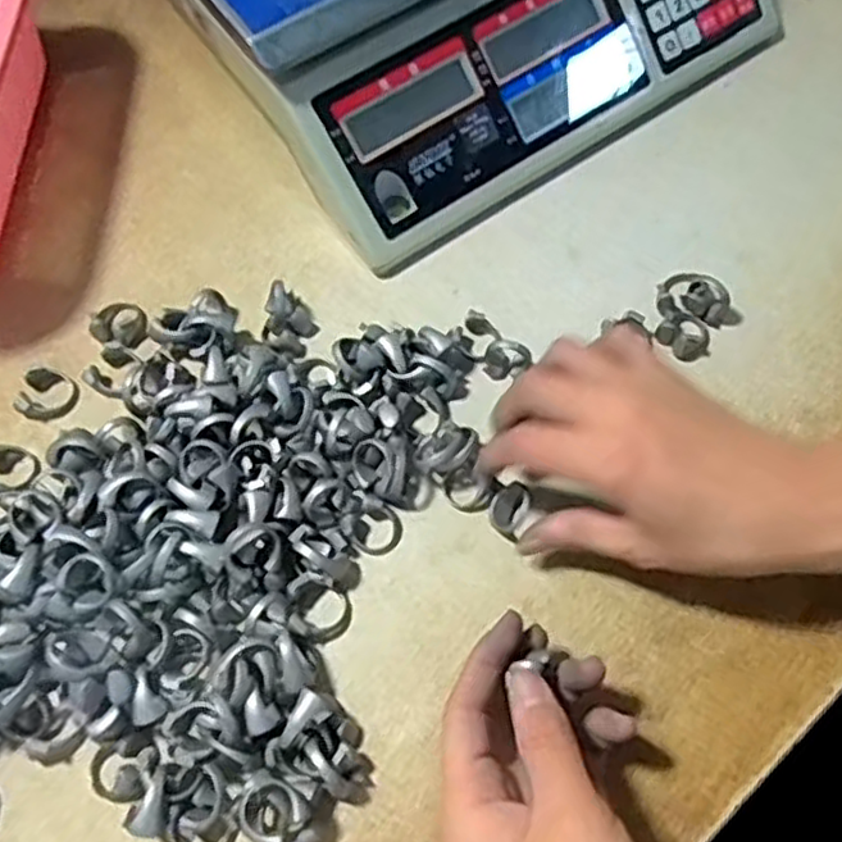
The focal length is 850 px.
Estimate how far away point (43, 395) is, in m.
0.401
